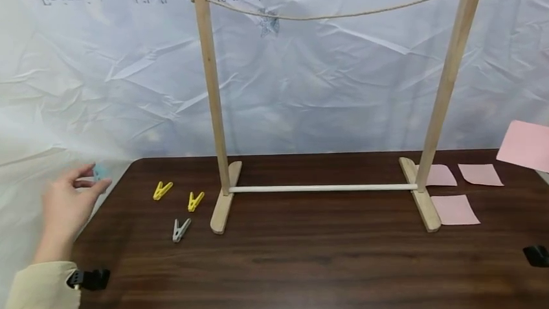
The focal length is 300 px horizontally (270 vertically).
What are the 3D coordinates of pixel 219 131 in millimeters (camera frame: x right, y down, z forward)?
(-103, -48, 571)

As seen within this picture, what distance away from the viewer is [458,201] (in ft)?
1.977

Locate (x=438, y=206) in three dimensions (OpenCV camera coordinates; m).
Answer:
(0.335, 0.118, 0.597)

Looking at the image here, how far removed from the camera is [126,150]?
809mm

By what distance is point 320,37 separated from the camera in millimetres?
500

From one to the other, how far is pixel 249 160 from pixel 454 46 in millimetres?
552

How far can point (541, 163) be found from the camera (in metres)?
0.428

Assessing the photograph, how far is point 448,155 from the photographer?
0.736 metres

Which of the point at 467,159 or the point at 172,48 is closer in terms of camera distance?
the point at 172,48

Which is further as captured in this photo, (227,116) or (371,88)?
(227,116)

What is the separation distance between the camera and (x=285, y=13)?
0.468 meters

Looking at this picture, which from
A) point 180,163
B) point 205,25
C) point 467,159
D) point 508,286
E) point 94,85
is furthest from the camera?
point 180,163

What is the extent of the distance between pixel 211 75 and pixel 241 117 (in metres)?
0.199

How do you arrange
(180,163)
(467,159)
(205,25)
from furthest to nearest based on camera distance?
(180,163) → (467,159) → (205,25)

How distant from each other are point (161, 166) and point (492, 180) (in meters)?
0.828

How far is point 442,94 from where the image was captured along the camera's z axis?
455 millimetres

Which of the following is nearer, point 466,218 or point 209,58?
point 209,58

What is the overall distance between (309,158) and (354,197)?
7.56 inches

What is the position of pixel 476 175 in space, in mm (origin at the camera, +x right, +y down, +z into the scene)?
(460, 53, 657)

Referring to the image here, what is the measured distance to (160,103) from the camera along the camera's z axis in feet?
2.172

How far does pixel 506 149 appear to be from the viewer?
44.8 cm

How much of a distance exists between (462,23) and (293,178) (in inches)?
18.84

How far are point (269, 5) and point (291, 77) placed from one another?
15.5cm
